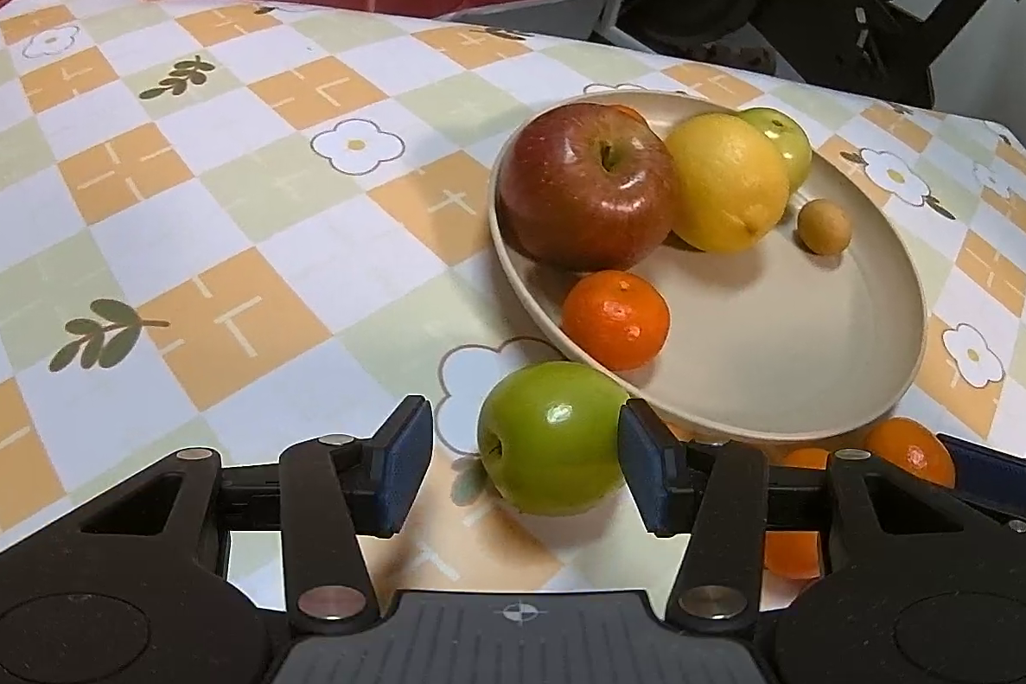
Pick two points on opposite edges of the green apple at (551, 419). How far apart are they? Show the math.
Real size ≈ 4.3 cm
Edge pixels: (546, 515), (555, 361)
Size in pixels = √((555 − 546)² + (515 − 361)²) = 154 px
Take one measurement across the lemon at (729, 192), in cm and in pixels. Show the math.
Real size ≈ 5.6 cm
Edge pixels: (723, 113), (735, 250)
Size in pixels = √((735 − 723)² + (250 − 113)²) = 138 px
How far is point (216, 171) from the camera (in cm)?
26.7
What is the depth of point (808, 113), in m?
0.40
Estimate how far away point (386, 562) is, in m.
0.17
